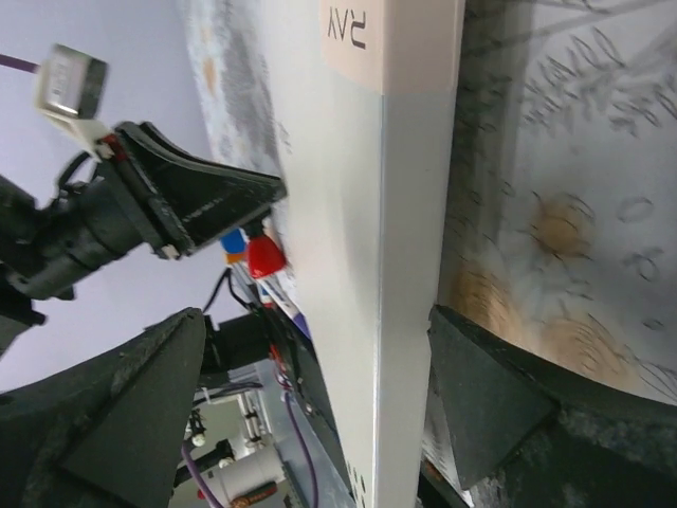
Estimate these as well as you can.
How much distance separates the camera from the point at (4,295) in m? Answer: 0.318 meters
Judging by depth only, is the point at (471,285) nearer to the viewer than the point at (304,437)? Reply YES or NO. Answer: YES
Of the point at (397,275) and the point at (221,139), which has the smaller depth? Answer: the point at (397,275)
Could you work out the distance between the point at (114,104) and the point at (397,275) in m? Answer: 0.718 meters
